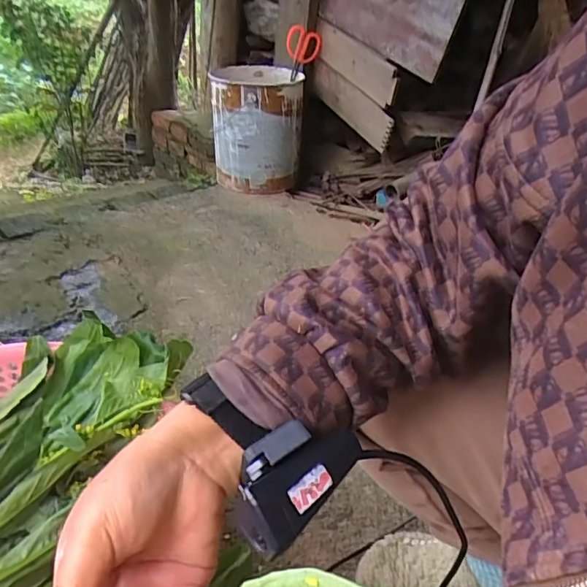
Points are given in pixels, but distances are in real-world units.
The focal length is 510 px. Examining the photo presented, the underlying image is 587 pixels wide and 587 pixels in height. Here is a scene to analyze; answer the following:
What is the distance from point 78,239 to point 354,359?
1149 mm

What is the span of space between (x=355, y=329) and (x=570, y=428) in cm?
12.8

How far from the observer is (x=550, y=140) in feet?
0.725

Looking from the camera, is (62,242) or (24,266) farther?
(62,242)

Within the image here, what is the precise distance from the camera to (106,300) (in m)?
1.051

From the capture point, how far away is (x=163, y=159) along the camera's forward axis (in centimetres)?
205.3

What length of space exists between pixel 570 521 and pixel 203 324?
33.89 inches

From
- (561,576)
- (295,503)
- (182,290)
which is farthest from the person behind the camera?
(182,290)

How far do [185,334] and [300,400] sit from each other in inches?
29.29

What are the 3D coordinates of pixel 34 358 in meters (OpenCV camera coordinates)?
(-0.241, 0.060, 0.473)

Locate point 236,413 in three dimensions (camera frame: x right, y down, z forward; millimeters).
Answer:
(-30, 63, 265)

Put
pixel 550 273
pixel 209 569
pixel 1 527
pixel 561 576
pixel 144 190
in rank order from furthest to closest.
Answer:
pixel 144 190 → pixel 1 527 → pixel 209 569 → pixel 550 273 → pixel 561 576

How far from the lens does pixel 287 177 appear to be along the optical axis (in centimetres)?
162.6

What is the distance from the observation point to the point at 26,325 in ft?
3.114

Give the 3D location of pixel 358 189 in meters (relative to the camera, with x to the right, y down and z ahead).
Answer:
(0.201, -0.324, 1.578)

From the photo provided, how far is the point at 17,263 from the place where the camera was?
3.755ft

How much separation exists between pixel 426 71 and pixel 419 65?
3.0 cm

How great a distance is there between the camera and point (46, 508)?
0.409 metres

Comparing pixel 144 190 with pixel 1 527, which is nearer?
pixel 1 527

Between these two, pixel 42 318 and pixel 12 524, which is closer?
pixel 12 524

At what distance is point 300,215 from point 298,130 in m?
0.306

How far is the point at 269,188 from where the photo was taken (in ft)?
5.191

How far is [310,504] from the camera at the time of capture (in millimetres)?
237
